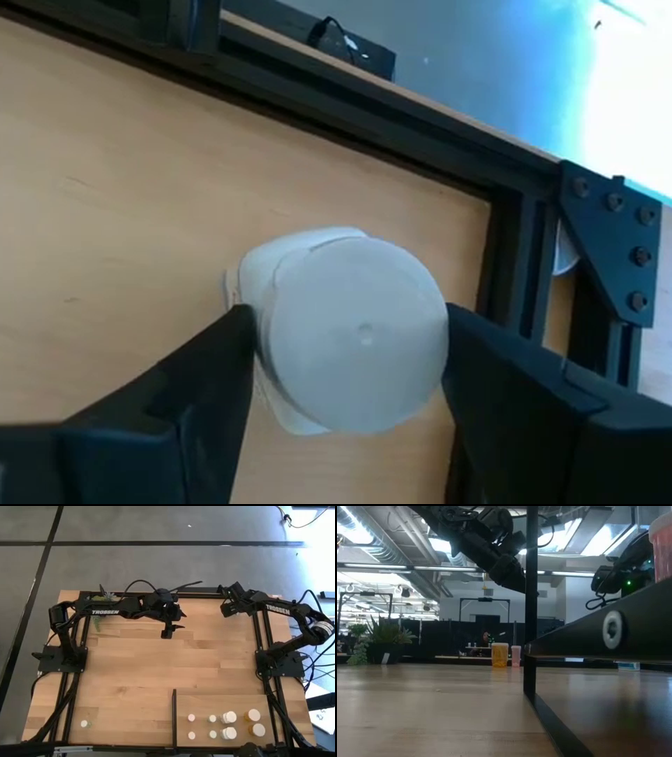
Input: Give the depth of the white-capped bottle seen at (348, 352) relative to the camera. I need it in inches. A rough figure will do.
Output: From the viewpoint of this photo, the white-capped bottle seen at (348, 352) is 4 inches away.
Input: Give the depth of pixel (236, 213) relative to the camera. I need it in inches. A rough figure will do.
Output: From the viewpoint of this photo, pixel (236, 213) is 7 inches away.
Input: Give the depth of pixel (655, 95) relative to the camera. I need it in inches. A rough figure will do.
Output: From the viewpoint of this photo, pixel (655, 95) is 62 inches away.
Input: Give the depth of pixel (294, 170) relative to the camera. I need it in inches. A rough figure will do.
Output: From the viewpoint of this photo, pixel (294, 170) is 7 inches away.
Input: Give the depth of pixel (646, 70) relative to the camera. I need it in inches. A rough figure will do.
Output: From the viewpoint of this photo, pixel (646, 70) is 62 inches away.
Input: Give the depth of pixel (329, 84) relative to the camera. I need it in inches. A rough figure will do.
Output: From the viewpoint of this photo, pixel (329, 84) is 7 inches away.
